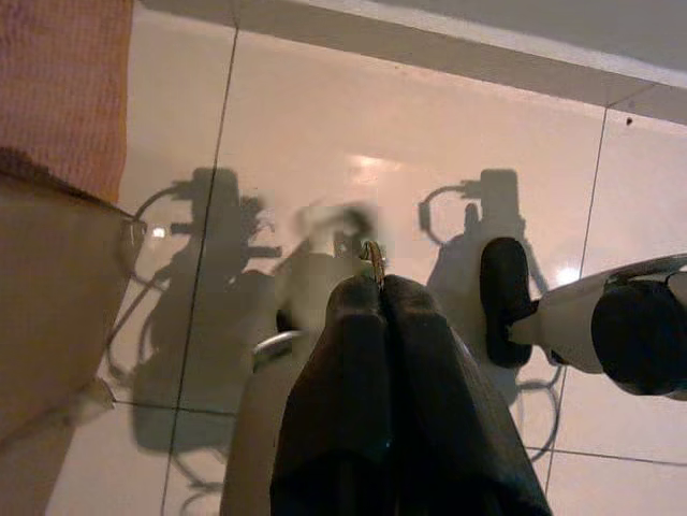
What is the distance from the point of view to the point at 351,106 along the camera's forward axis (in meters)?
0.63

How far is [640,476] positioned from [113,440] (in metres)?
0.83

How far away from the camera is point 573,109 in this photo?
67.1 cm

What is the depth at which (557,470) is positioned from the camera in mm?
699

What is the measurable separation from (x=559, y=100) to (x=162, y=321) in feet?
2.25

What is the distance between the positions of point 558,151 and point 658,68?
0.514 feet

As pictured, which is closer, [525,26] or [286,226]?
[525,26]

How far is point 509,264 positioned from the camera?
641 millimetres

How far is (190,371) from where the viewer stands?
63.1cm

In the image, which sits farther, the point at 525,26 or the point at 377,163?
the point at 377,163

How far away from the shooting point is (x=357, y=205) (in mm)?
641

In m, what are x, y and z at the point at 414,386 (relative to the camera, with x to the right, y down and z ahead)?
(0.010, 0.018, 0.062)

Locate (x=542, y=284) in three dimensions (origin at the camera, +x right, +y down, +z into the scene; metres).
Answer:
(0.307, 0.038, 0.679)

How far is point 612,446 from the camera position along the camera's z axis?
70.4 cm

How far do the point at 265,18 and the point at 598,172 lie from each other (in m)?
0.55

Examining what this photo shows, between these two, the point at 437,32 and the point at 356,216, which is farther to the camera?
the point at 356,216

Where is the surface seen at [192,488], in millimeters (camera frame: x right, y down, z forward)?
(-228, 338, 641)

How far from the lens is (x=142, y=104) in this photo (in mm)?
602

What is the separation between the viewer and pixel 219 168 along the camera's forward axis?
618 mm

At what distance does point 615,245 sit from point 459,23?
0.43 metres

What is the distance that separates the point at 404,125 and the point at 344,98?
9.6 cm
